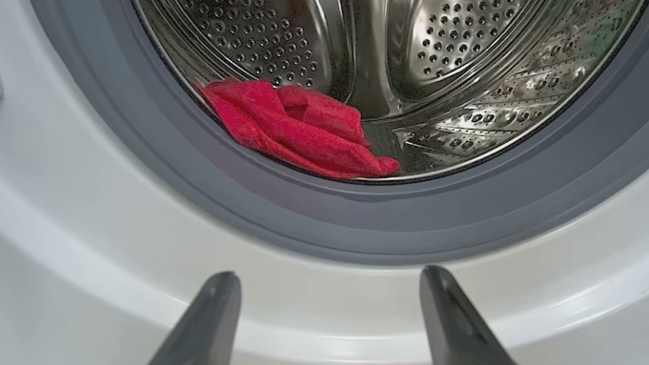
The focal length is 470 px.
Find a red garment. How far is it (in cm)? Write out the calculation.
Location: (291, 123)
Endpoints: (286, 161), (312, 91)
Size in the image = √((312 - 286)² + (161 - 91)²) = 75 px
Physical size ≈ 4.8 cm
Depth = focal length · physical size / size in the image = 470 · 4.8 / 75 = 30.1 cm
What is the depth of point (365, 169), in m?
0.31
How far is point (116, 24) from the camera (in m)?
0.20
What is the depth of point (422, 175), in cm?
31.9
